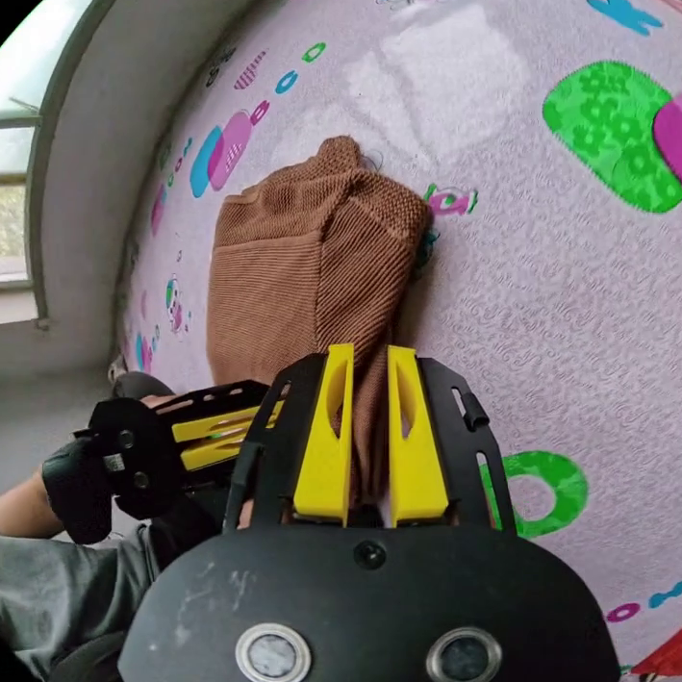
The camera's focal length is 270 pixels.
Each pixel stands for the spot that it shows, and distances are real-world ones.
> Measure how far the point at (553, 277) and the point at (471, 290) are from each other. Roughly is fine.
2 in
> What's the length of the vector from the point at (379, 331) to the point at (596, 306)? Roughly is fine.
6 in
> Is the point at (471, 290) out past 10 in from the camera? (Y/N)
N
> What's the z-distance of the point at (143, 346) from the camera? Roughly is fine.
29 in
